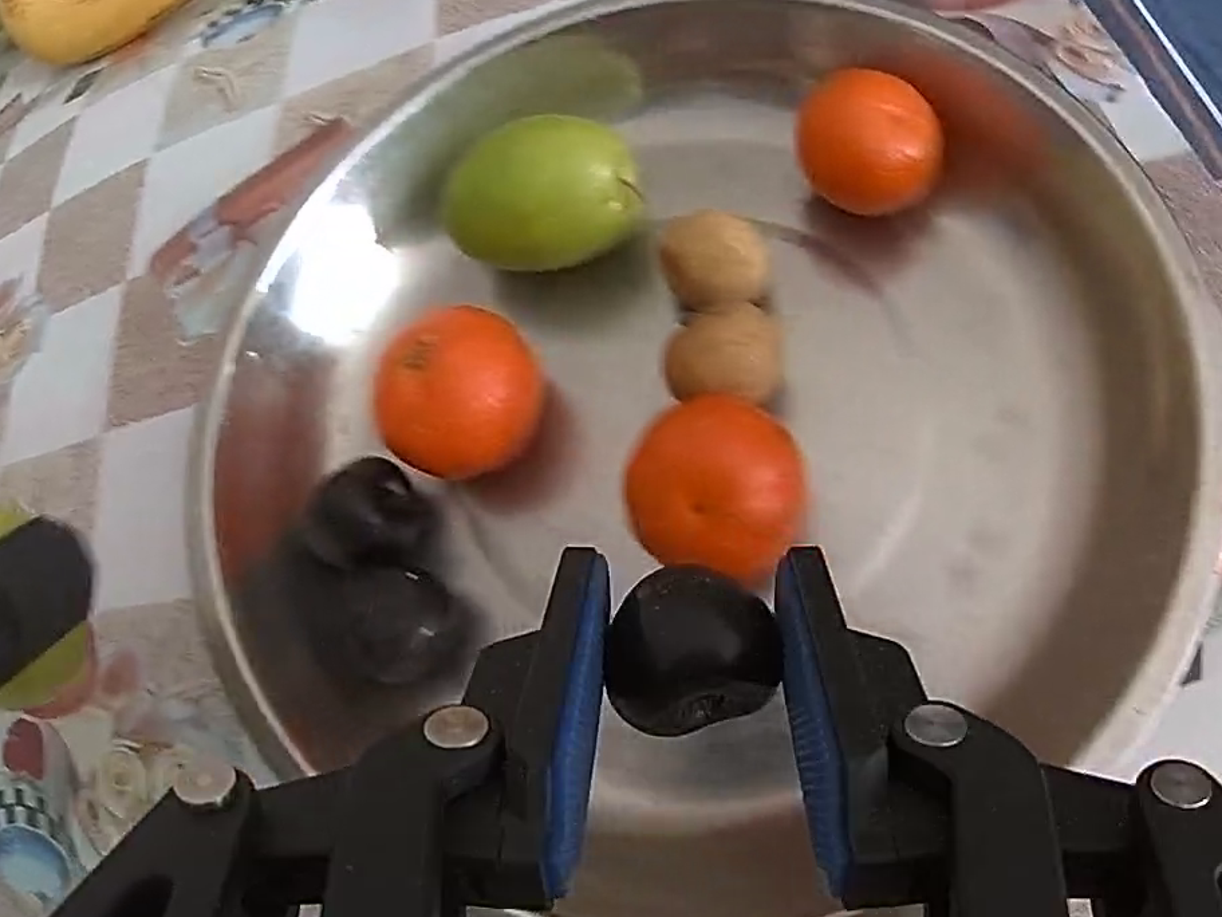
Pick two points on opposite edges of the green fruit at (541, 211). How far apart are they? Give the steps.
Actual span: about 3.8 cm
Edge pixels: (541, 115), (541, 270)
Apparent span = 270 - 115 = 155 px
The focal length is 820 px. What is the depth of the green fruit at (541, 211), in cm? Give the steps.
Depth = focal length * actual span / apparent span = 820 * 3.8 / 155 = 20.1 cm
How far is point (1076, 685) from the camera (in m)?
0.132
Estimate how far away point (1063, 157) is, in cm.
17.6
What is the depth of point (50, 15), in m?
0.319
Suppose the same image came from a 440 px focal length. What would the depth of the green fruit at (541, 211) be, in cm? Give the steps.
Depth = focal length * actual span / apparent span = 440 * 3.8 / 155 = 10.8 cm
